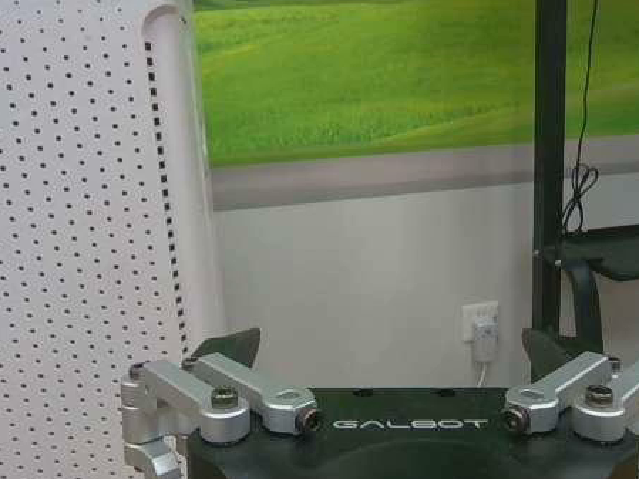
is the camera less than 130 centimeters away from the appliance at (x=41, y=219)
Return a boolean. True
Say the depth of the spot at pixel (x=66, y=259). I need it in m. 0.558 meters
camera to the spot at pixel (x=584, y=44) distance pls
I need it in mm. 1090 millimeters
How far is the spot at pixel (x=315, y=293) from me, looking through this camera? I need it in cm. 115.8 centimeters
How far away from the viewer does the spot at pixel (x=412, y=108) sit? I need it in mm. 1086 millimeters
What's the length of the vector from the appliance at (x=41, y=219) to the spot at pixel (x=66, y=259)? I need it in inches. 1.7 inches
